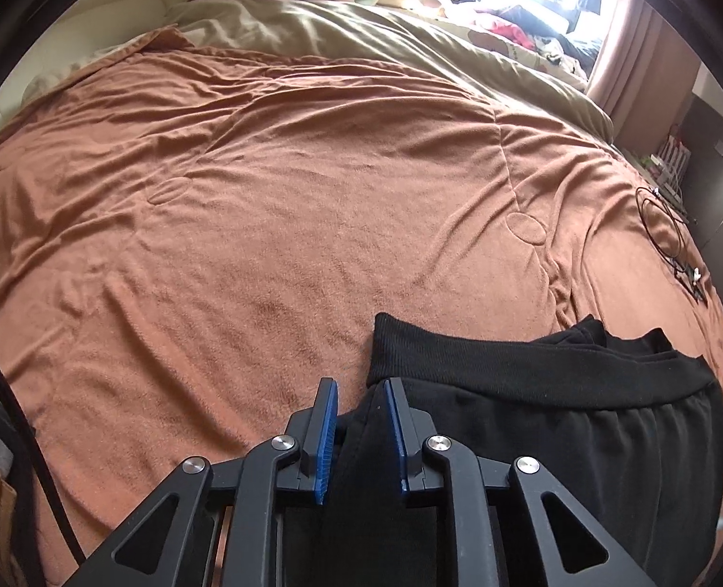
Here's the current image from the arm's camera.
ok so the ribbed waistband at (522, 375) and the brown bedspread at (284, 216), which one is further away from the camera in this shot
the brown bedspread
Estimate the distance from the camera to the spot at (321, 449).
7.4 cm
how far away is the spot at (150, 523) from the camera in this shot
3.9 cm
What's nearer the camera in this picture, the spot at (200, 142) or the spot at (527, 445)?
the spot at (527, 445)
quick check: the spot at (350, 484) or the spot at (343, 148) closer to cam?
the spot at (350, 484)
At what distance from the camera does the spot at (265, 389) appear?
15.5 cm
